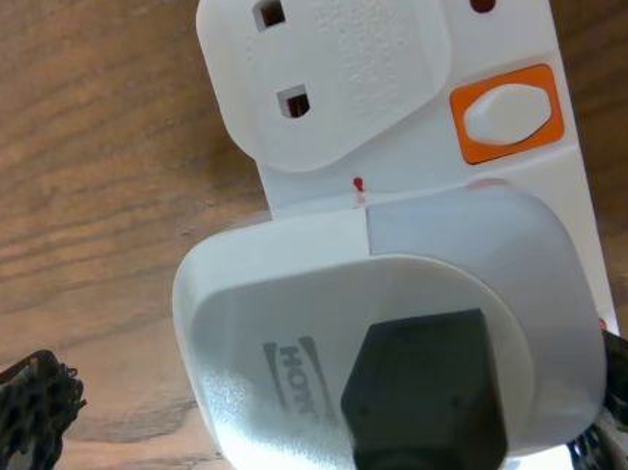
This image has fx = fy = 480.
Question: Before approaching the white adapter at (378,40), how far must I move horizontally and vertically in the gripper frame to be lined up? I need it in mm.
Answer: right: 17 millimetres, then up: 61 millimetres

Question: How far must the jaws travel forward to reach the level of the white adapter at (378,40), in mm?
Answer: approximately 25 millimetres

